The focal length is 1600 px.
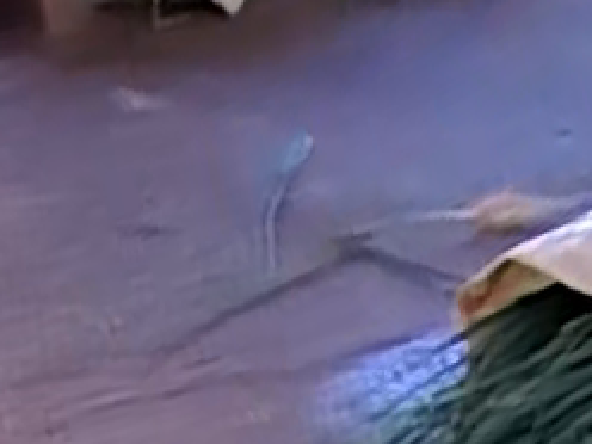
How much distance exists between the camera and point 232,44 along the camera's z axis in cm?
291.3

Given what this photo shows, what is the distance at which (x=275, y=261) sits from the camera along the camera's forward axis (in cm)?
178.4

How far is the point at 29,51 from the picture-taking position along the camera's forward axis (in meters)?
2.519

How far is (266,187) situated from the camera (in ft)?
7.040

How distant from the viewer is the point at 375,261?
5.865 ft

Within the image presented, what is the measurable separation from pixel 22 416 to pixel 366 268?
16.30 inches

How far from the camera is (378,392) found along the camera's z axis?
4.844 feet

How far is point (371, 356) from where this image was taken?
62.46 inches

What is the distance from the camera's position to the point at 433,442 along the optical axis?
1.382 metres

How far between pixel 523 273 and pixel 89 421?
445 mm

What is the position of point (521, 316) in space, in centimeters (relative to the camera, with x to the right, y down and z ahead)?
(21.0, 8.7, 147.7)

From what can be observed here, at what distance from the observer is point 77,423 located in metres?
1.559

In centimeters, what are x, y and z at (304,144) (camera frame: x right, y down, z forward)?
(1.2, -10.8, 224.7)

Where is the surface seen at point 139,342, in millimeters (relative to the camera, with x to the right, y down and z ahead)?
(-162, 125, 1677)
